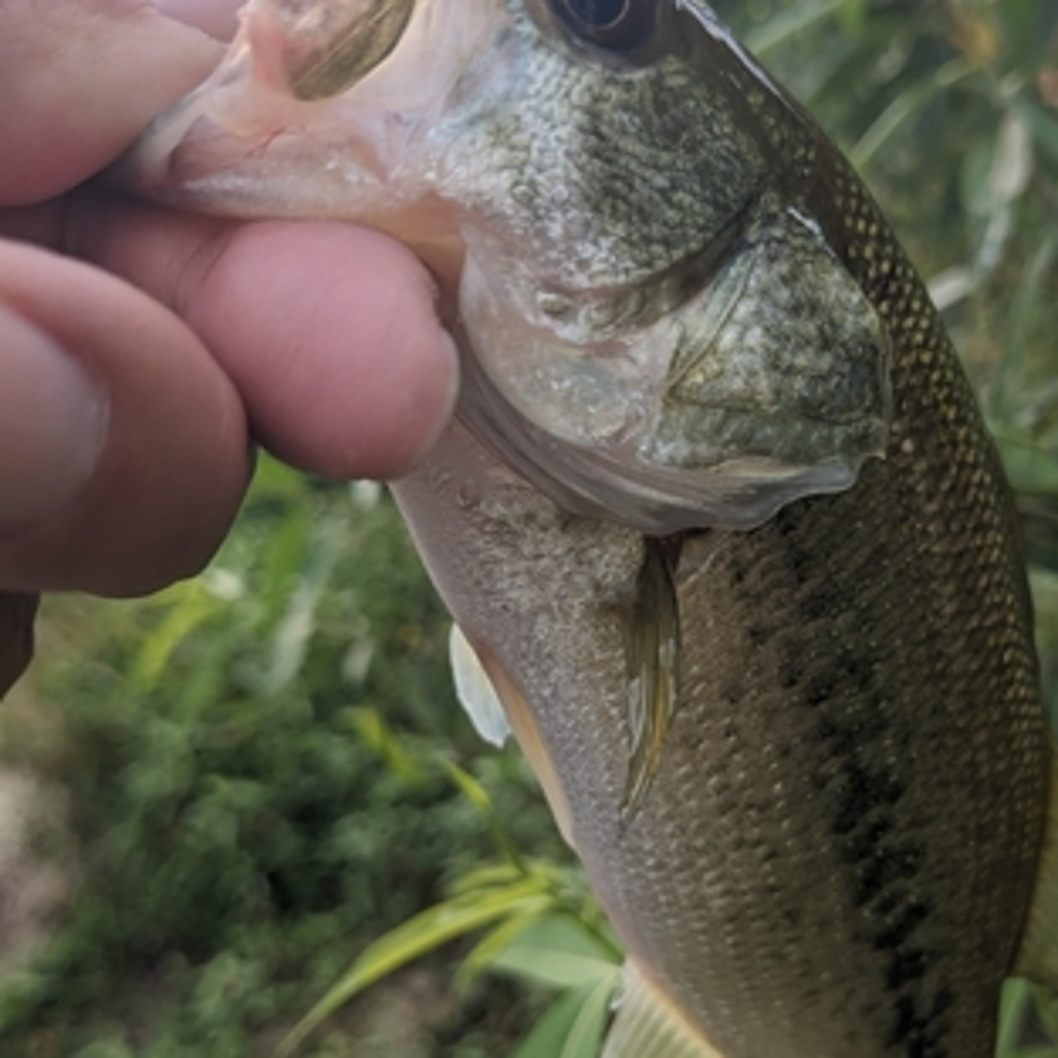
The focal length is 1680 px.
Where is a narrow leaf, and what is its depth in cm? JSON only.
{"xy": [417, 944], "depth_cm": 28.5}
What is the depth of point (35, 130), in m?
0.15
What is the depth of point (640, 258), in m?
0.17
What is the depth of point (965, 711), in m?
0.21
